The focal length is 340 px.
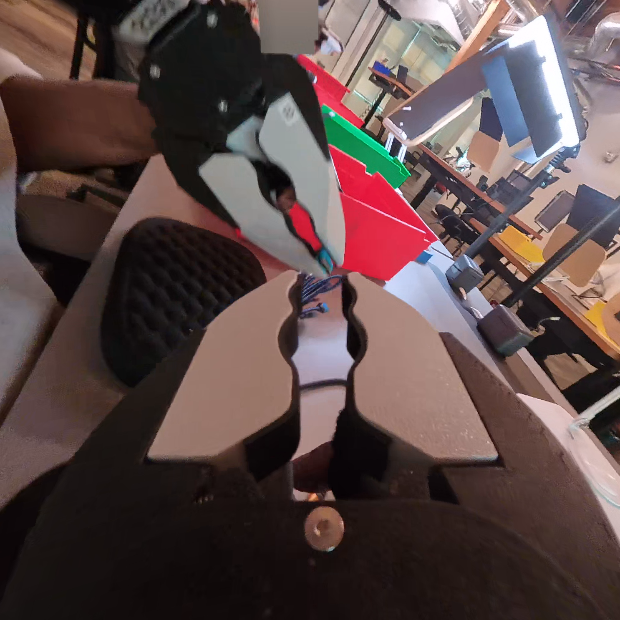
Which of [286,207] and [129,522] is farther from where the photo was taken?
[286,207]

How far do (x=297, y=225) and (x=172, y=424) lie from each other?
0.35 m

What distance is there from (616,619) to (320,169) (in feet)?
0.59

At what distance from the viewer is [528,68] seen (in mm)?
663

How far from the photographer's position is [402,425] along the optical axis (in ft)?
0.23

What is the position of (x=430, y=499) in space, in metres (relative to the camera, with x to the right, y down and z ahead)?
(0.023, 0.035, 0.063)

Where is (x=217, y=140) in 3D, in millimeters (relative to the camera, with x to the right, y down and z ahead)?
(-50, -93, 182)

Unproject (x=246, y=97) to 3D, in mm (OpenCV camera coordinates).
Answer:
(-33, -112, 173)

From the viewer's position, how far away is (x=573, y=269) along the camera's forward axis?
1740mm

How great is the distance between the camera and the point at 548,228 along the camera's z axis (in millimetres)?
2707

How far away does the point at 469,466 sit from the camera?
0.206 ft

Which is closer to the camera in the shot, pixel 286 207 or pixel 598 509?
pixel 598 509

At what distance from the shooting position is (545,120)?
0.70 meters

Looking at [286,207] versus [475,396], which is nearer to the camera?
[475,396]

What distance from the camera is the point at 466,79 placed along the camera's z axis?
1.07 meters

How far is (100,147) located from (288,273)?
246mm

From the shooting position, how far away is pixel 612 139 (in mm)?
4339

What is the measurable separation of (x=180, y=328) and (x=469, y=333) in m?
0.51

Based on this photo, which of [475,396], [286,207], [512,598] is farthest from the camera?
[286,207]

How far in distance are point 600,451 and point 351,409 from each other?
685mm

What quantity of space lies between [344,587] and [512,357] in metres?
0.69

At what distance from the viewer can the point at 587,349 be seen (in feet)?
5.47

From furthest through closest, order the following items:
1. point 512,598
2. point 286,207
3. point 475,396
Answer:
point 286,207, point 475,396, point 512,598
